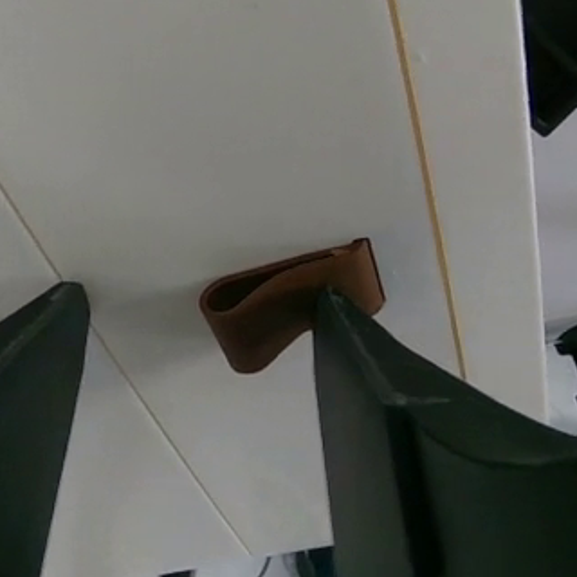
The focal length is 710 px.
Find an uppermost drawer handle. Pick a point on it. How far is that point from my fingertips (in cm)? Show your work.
Where the fingertips would meet: at (191, 302), depth ~ 14.9 cm
Uppermost drawer handle: at (289, 302), depth ~ 14.5 cm
Forward = object depth - fingertip depth = 14.5 - 14.9 = -0.4 cm
Right of the fingertips ~ 2.0 cm
Down from the fingertips ~ -0.1 cm
Straight-line distance = sqrt(forward**2 + right**2 + down**2) = sqrt((-0.4)**2 + 2.0**2 + (-0.1)**2) = 2.0 cm
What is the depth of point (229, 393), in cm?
17.6
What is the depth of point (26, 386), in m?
0.109
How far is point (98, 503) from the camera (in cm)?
20.7
